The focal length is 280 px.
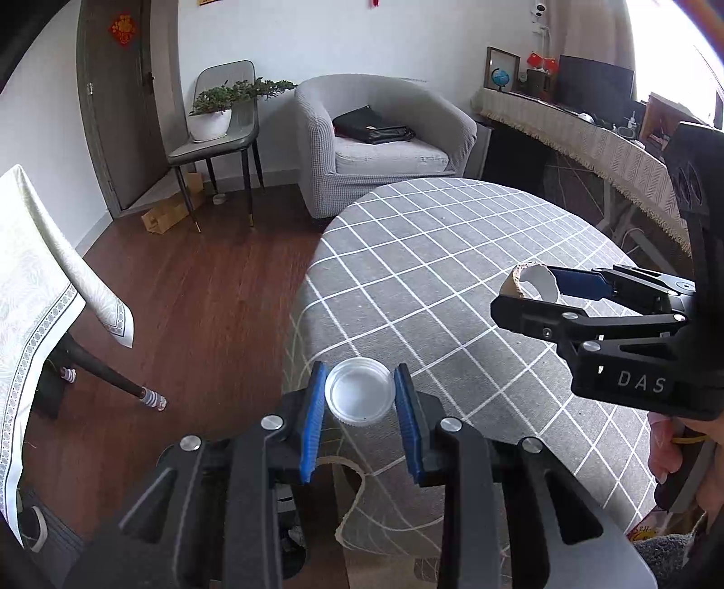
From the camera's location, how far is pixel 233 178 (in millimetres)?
1469

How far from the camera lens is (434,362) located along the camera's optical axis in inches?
6.73

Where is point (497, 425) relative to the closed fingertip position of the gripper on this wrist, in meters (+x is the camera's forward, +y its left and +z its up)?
(0.008, -0.082, -0.040)

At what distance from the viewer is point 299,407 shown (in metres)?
0.09

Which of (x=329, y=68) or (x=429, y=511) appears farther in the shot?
(x=329, y=68)

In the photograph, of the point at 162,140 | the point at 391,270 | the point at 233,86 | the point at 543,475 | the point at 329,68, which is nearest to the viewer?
the point at 543,475

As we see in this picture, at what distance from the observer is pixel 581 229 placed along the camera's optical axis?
0.32 metres

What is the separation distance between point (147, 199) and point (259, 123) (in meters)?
1.18

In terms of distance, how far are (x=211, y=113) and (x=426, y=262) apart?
124.2 cm

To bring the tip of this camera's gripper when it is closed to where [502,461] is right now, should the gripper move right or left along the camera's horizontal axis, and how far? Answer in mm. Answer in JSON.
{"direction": "right", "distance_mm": 42}

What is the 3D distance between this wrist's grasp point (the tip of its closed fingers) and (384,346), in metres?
0.05

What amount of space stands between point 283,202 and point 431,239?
1312 mm

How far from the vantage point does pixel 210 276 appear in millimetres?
991

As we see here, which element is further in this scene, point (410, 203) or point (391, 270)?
point (410, 203)

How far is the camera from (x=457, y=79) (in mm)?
1175

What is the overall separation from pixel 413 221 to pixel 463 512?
28.1cm

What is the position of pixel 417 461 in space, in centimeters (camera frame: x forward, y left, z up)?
(6.6, -1.6, -4.4)

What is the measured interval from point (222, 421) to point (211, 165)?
1.39 metres

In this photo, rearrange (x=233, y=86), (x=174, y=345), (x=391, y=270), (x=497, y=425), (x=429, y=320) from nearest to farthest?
1. (x=497, y=425)
2. (x=429, y=320)
3. (x=391, y=270)
4. (x=174, y=345)
5. (x=233, y=86)

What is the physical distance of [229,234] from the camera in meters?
1.19

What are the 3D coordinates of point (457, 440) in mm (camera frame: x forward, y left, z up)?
(67, -27, -39)

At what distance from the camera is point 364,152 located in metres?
0.94

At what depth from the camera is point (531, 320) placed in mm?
115

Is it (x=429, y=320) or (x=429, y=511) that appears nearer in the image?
(x=429, y=511)

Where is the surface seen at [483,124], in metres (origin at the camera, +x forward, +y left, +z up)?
(1.243, -0.704, 1.004)

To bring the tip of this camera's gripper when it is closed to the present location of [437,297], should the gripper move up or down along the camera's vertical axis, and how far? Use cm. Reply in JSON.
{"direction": "up", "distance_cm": 3.7}

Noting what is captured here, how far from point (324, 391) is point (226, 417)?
66.6 cm
